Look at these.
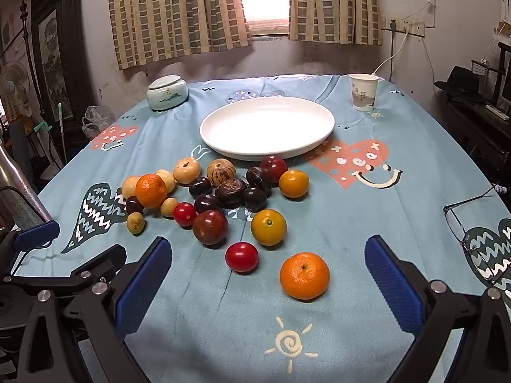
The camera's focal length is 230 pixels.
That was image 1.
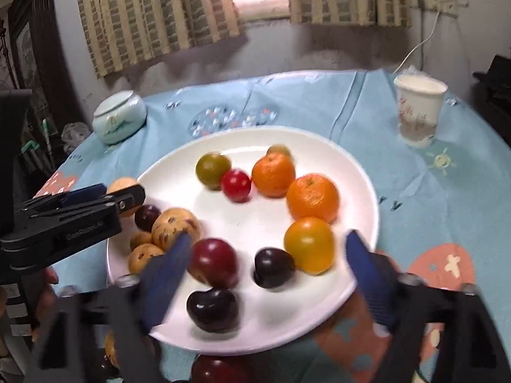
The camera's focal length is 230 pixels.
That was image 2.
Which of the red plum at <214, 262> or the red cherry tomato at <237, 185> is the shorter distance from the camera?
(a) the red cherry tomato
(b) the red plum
(b)
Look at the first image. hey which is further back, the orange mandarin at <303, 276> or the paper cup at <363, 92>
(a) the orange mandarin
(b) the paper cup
(b)
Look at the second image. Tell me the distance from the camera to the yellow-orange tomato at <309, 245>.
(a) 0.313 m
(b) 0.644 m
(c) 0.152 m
(c)
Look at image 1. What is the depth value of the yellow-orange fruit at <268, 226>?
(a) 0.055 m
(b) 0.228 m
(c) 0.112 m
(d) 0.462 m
(b)
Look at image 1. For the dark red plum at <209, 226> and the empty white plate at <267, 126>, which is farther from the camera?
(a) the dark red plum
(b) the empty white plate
(b)
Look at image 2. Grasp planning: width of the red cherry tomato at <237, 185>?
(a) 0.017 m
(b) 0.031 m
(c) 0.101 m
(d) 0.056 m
(b)
